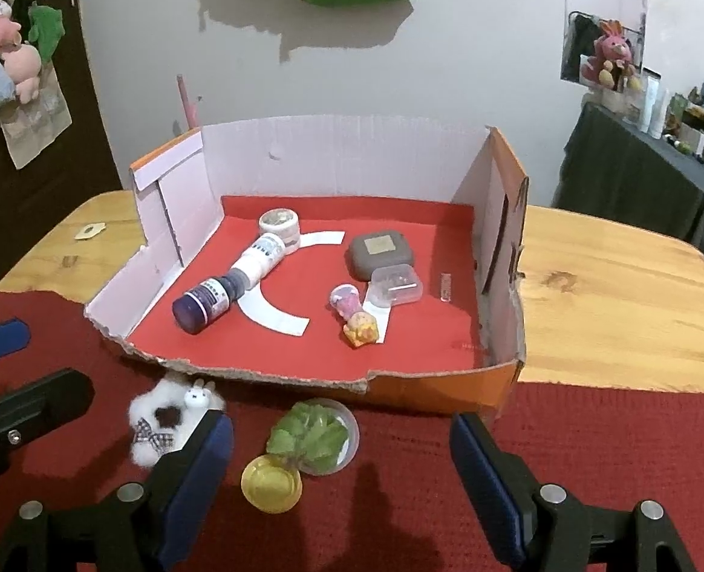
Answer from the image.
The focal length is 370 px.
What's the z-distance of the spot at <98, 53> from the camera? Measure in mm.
1041 mm.
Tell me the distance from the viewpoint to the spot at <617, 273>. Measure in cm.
30.8 cm.
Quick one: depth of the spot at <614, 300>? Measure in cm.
27.8 cm.
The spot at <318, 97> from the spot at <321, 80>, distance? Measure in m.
0.062 m.
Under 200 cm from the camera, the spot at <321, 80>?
Yes.
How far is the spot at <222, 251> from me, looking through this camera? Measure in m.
0.339 m.
